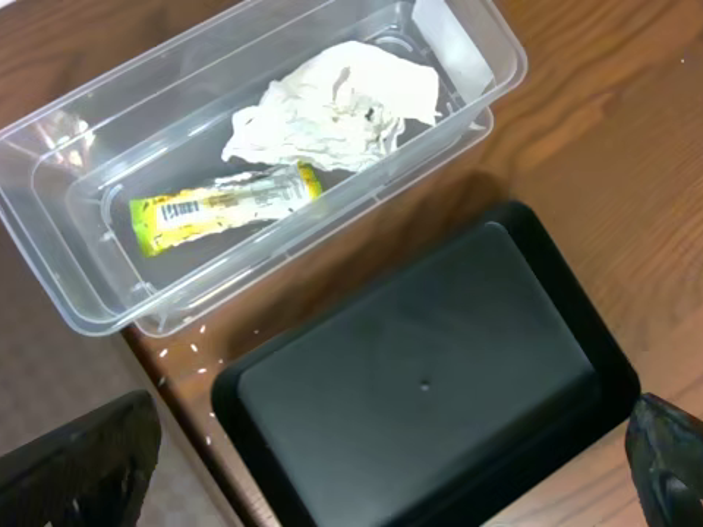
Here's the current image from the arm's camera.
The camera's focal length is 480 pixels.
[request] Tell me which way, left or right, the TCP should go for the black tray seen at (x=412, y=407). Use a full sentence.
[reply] In this image, the black tray seen at (x=412, y=407) sits on the gripper's right.
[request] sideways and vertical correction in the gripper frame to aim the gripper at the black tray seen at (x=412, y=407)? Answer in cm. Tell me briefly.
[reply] You'd move 1.8 centimeters to the right and 18.6 centimeters down.
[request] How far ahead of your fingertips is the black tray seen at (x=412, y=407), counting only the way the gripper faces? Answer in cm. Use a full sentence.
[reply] For the fingertips to be even with the black tray seen at (x=412, y=407), the arm must advance 21.8 centimeters.
